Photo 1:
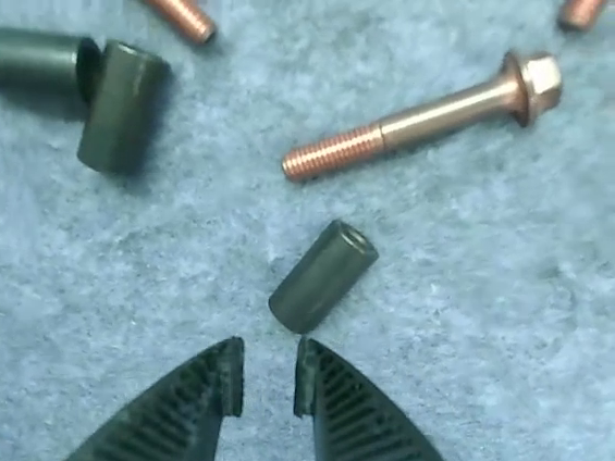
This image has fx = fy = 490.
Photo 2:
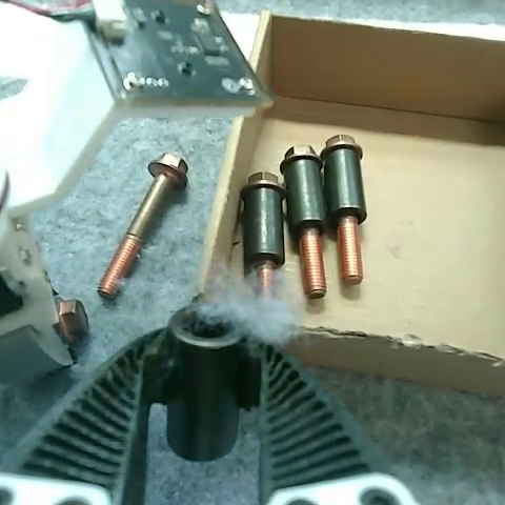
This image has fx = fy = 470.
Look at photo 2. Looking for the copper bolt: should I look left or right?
left

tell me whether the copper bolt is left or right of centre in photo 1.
right

